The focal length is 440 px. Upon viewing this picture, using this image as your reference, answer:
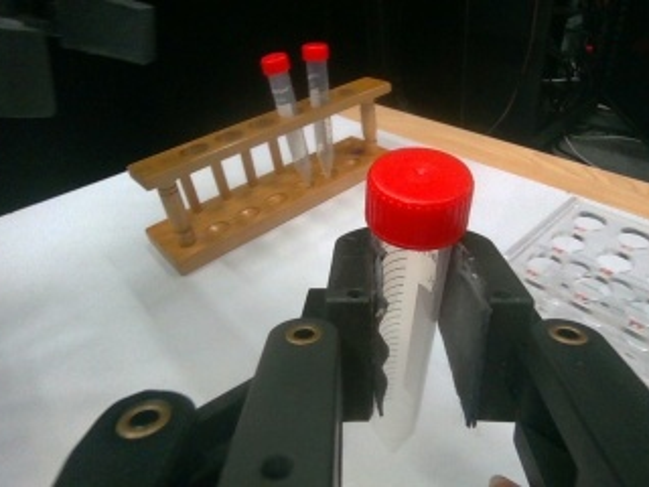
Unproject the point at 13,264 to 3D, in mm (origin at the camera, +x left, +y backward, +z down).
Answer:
(266, -403, 18)

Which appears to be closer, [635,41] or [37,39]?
[37,39]

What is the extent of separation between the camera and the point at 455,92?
1.508m

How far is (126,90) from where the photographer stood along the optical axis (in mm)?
964

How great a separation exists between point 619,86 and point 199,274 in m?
1.887

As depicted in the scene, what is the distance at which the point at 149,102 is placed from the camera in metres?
1.018

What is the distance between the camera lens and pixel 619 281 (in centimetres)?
19.5

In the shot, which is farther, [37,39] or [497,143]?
[497,143]

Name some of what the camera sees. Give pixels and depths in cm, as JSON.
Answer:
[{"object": "red-capped tube", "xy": [414, 295], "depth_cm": 8.2}]

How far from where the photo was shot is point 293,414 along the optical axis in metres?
0.052

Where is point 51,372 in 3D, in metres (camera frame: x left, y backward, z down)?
(0.173, -0.297, 0.082)

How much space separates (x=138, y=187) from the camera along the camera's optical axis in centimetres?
49.1

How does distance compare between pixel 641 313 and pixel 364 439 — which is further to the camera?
pixel 364 439

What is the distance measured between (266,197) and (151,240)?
0.340 ft

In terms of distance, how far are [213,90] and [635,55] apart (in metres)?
1.463

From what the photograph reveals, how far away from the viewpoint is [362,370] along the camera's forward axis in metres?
0.076

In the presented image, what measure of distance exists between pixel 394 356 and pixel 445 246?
0.031 meters

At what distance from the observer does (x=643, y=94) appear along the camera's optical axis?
4.649 ft
